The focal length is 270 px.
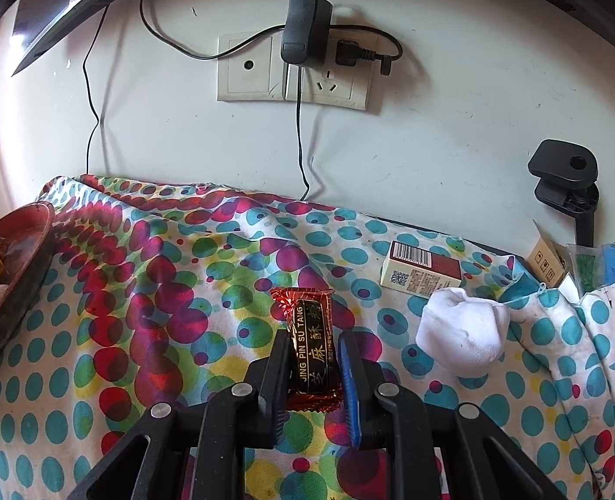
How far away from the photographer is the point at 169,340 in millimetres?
156

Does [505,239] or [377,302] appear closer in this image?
[377,302]

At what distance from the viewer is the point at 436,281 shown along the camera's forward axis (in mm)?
188

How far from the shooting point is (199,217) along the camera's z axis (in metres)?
0.28

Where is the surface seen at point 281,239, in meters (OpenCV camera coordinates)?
(-0.022, -0.009, 0.232)

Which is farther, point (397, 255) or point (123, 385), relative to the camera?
point (397, 255)

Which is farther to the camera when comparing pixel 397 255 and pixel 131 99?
pixel 131 99

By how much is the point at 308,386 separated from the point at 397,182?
24.8 cm

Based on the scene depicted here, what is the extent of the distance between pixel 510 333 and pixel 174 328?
0.26m

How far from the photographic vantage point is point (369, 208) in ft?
1.01

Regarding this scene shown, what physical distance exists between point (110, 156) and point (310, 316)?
0.47 meters

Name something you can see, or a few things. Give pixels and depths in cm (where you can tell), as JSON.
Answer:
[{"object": "black clamp stand", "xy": [573, 183]}, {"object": "red tray", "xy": [23, 288]}, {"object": "dotted cloth", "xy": [141, 323], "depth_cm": 16.1}]

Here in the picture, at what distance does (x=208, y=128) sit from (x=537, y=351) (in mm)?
416

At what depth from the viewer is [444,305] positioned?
14.7 centimetres

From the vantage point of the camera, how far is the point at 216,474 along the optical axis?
39 millimetres

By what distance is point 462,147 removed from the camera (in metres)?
0.24

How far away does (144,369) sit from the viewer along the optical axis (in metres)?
0.14

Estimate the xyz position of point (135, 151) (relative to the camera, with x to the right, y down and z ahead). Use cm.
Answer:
(-26.9, -15.9, 34.0)
